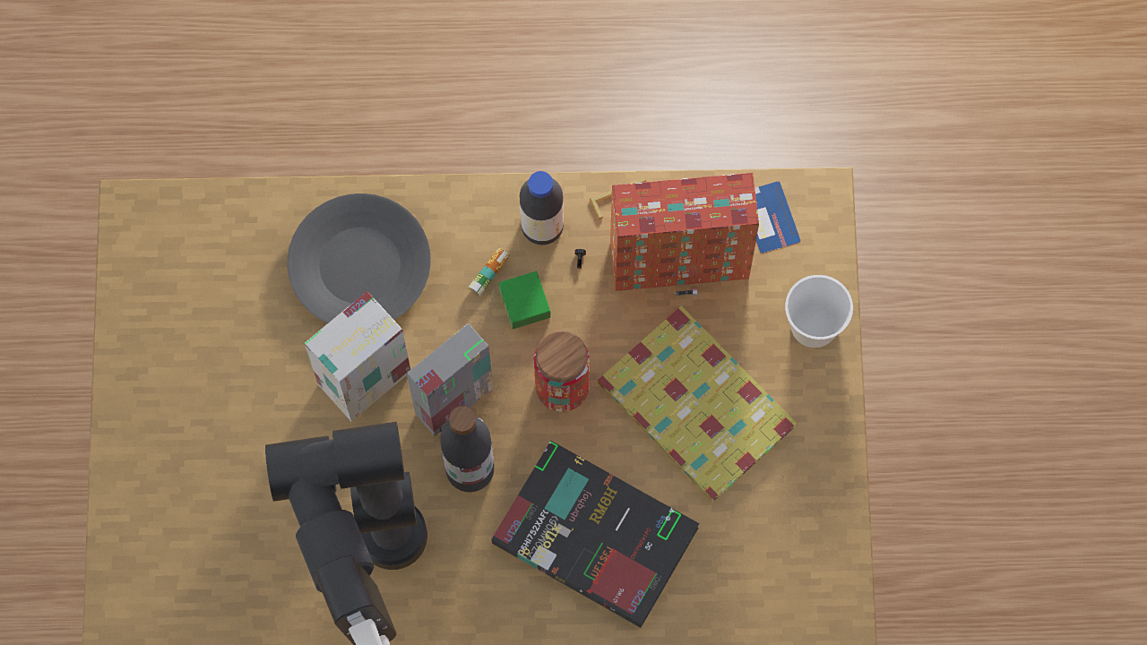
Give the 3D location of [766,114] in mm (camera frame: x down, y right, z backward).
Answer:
(-333, 308, -4372)

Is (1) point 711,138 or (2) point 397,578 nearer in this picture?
(2) point 397,578

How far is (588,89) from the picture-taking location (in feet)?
14.390

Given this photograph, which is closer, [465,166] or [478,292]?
[478,292]

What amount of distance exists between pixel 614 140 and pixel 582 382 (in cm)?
111.7

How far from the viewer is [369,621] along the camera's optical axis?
2897 mm

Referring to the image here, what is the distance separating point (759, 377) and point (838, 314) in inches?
4.93

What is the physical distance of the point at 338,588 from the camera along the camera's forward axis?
9.468 feet

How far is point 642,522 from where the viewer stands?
10.917 ft

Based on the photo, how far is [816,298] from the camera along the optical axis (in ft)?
11.209

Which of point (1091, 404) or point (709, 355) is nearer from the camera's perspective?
point (709, 355)

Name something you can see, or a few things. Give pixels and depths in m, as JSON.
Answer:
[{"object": "box", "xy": [683, 231], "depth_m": 3.248}, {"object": "bottle", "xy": [541, 209], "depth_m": 3.349}]

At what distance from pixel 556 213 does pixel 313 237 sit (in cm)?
31.9

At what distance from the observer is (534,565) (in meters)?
3.325

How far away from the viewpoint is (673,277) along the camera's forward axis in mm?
3410

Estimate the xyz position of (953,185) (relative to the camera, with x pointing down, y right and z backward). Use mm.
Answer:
(-216, 602, -4335)

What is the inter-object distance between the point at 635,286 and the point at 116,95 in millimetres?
1292

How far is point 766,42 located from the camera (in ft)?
14.467
